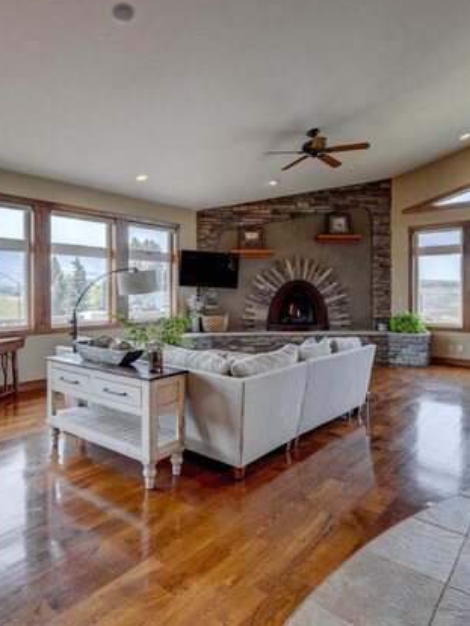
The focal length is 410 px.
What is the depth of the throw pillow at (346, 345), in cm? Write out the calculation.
Edge pixels: (330, 345), (361, 342)
Real size ≈ 30.3 cm
Size in pixels = √((361 − 330)² + (345 − 342)²) = 31 px
Depth = focal length × real size / size in pixels = 410 × 30.3 / 31 = 400.7 cm
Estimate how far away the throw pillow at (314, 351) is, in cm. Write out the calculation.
Edge pixels: (297, 351), (331, 347)
Real size ≈ 29.8 cm
Size in pixels = √((331 − 297)² + (351 − 347)²) = 34 px
Depth = focal length × real size / size in pixels = 410 × 29.8 / 34 = 359.4 cm
